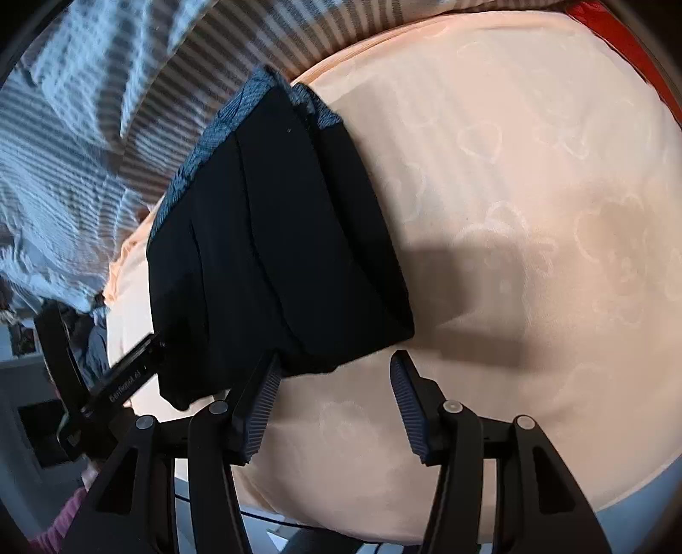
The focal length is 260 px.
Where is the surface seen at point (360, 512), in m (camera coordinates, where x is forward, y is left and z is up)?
(0.151, -0.019, -0.170)

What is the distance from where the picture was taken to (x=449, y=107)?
130 millimetres

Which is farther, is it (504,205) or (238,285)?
(238,285)

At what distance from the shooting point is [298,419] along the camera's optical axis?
0.182m

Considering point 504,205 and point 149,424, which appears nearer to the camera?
point 149,424

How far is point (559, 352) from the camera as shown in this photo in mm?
101

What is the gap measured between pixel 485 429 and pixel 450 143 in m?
0.152

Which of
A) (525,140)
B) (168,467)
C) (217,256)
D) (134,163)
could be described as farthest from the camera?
(134,163)

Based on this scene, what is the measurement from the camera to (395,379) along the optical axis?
107mm

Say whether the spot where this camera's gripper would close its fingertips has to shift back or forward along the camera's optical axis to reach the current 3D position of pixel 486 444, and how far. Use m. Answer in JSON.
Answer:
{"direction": "back", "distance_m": 0.067}

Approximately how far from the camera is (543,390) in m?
0.106

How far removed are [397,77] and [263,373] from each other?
0.703ft

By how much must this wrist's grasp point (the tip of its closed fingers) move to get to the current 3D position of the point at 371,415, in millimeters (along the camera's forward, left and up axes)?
(25, -22, -42)

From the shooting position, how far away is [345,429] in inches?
6.40

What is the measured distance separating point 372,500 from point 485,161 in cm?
23.7

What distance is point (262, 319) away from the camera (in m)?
0.146

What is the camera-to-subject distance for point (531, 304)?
0.365ft

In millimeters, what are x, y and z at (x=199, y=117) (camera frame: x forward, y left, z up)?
(199, 138, 178)

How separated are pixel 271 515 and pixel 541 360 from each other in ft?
0.990

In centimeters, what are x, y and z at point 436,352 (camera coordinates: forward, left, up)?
(13.8, -5.6, -3.4)

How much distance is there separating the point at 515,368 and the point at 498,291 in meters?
0.044

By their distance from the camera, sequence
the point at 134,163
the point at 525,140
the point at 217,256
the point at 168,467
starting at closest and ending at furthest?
the point at 168,467, the point at 525,140, the point at 217,256, the point at 134,163

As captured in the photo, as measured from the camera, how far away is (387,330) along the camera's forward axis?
120mm

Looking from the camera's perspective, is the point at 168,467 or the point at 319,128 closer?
the point at 168,467

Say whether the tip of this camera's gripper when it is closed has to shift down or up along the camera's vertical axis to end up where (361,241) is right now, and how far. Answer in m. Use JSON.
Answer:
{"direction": "up", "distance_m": 0.062}

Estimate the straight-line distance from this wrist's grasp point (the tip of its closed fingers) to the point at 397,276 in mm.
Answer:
54

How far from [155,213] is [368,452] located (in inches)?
15.11
